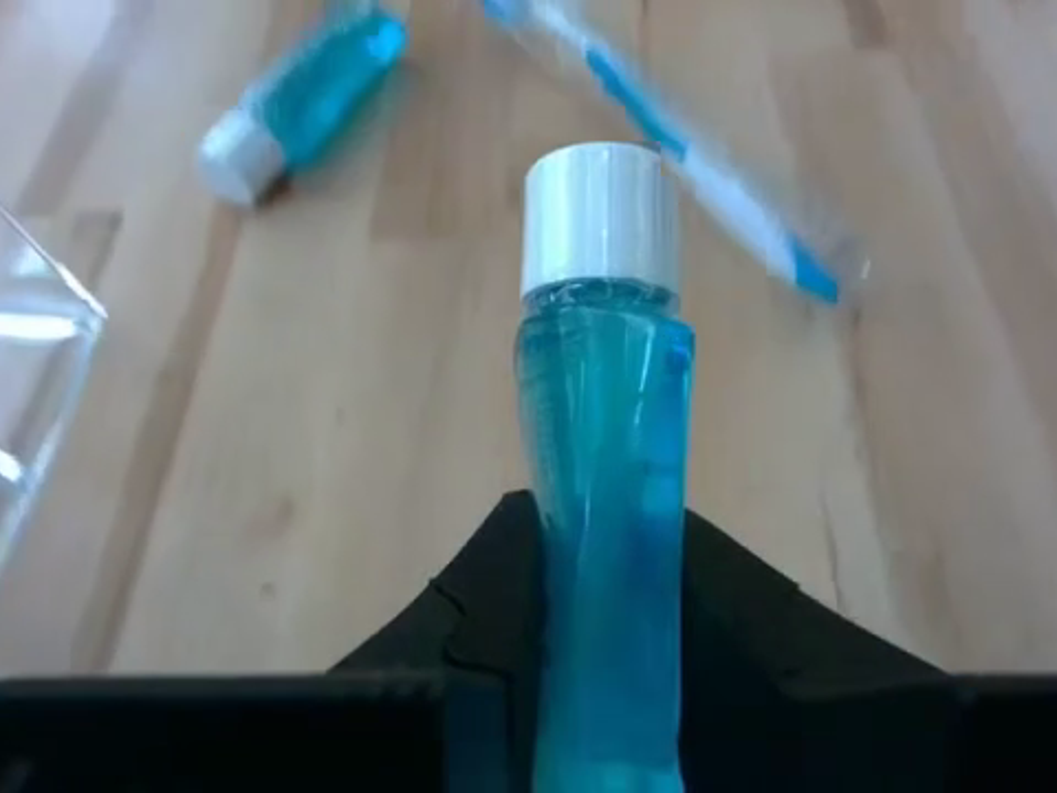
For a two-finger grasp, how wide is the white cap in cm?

2.1 cm

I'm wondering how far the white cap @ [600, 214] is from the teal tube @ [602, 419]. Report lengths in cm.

2.7 cm

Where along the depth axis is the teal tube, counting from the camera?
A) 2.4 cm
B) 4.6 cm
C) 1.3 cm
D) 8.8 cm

D

